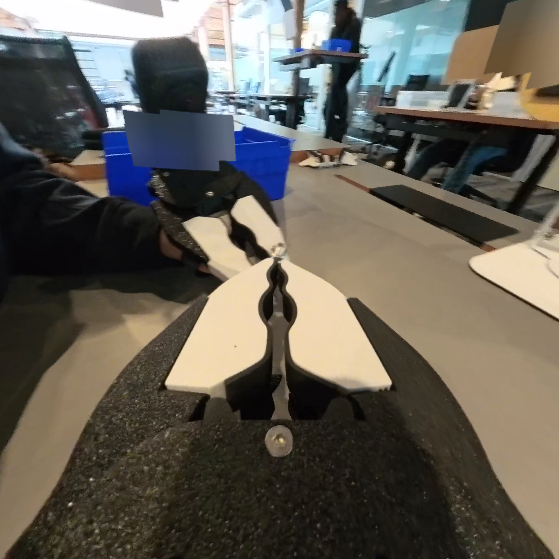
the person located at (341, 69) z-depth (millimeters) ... 2781
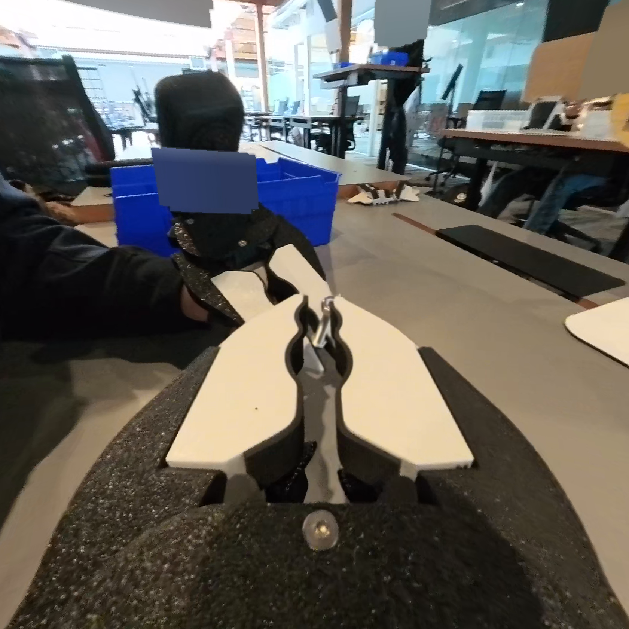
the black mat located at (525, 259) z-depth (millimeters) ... 437
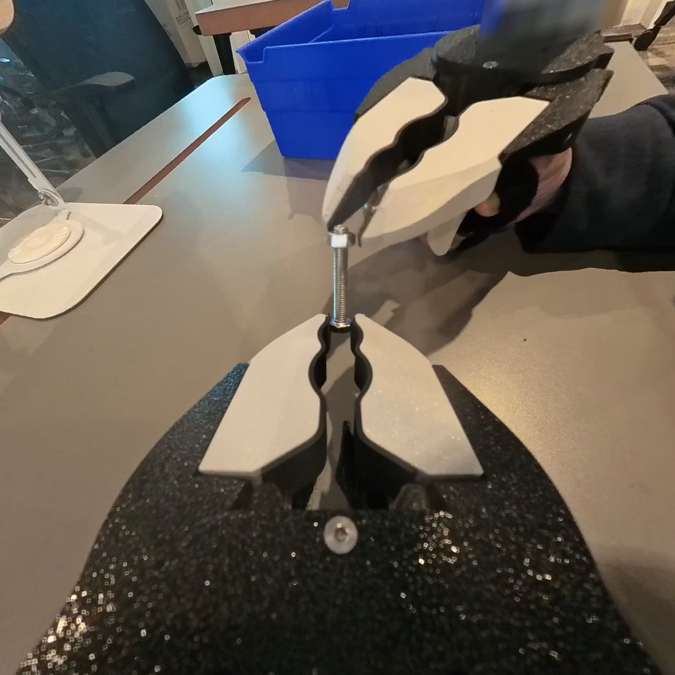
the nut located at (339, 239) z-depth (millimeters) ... 106
